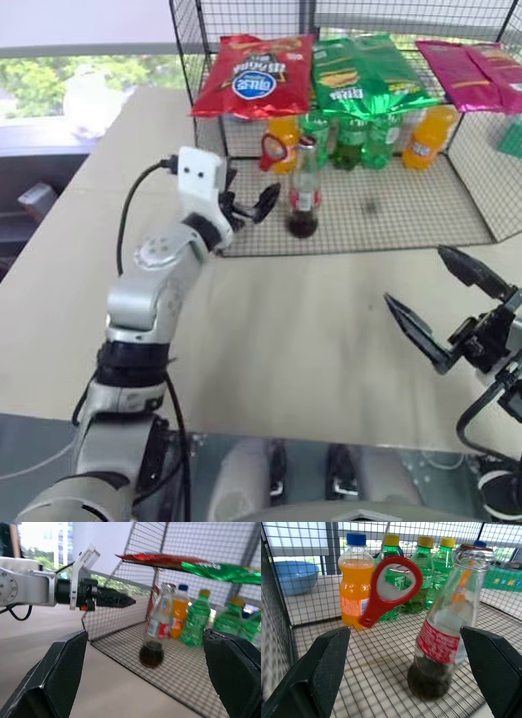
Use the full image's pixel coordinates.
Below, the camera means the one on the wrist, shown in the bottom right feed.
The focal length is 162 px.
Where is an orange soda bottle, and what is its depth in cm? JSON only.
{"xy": [354, 583], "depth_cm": 25.9}
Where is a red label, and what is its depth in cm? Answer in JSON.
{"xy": [439, 643], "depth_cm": 15.4}
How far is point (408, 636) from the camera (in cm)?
30.6
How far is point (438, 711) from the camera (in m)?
0.19
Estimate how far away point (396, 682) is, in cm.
22.0
